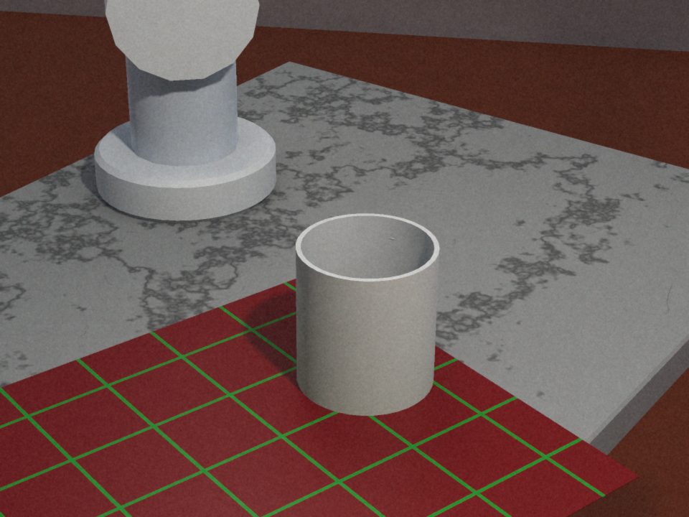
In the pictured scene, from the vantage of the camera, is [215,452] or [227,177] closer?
[215,452]

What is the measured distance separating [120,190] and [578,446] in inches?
16.54

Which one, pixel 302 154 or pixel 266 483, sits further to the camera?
pixel 302 154

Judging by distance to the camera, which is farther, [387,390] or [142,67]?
[142,67]

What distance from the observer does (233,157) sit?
1086 mm

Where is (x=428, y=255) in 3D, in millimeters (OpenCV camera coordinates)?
(51, -2, 858)

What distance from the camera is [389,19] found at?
4.090 m

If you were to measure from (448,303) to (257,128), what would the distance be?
0.851ft

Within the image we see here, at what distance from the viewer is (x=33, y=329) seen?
93.0 cm

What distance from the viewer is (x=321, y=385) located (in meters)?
0.848

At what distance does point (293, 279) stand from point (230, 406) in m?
0.158

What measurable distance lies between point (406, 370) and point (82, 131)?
108.06 inches

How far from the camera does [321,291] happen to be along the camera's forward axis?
32.13 inches

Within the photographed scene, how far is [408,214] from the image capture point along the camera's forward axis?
108.2 cm

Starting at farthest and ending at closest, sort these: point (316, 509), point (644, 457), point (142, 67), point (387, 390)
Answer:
point (644, 457) > point (142, 67) > point (387, 390) > point (316, 509)

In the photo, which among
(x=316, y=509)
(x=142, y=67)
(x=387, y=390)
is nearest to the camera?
(x=316, y=509)

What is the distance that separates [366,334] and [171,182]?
0.287m

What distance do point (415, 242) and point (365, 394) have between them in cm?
10.0

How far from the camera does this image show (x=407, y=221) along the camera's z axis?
86.8 centimetres

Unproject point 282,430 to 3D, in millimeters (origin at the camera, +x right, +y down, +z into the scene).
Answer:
(-36, 101, 832)

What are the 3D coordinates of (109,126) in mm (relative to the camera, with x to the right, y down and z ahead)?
(-580, -325, 3501)

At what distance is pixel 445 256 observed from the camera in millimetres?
1023

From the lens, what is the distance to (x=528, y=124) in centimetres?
353.6
